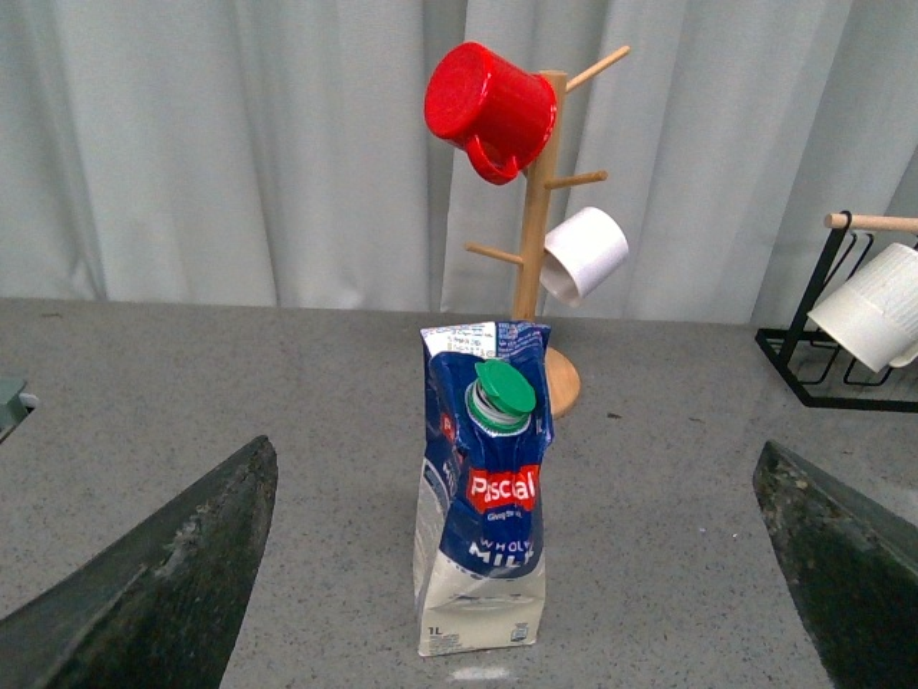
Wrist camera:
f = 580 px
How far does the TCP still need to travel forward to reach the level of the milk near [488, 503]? 10.8 centimeters forward.
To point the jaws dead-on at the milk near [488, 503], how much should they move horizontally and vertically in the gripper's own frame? 0.3 centimeters right, 11.7 centimeters down.
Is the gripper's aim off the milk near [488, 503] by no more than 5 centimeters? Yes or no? no
